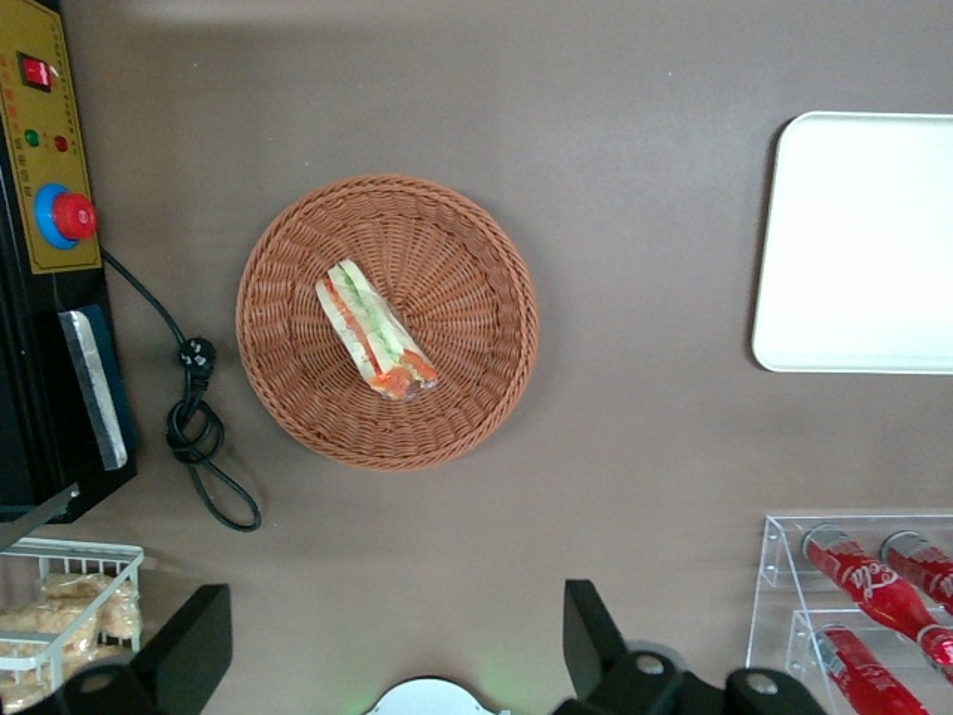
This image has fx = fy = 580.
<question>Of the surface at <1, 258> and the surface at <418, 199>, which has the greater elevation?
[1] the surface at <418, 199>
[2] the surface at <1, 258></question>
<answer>2</answer>
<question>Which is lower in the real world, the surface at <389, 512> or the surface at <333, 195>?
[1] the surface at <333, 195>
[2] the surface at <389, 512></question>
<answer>2</answer>
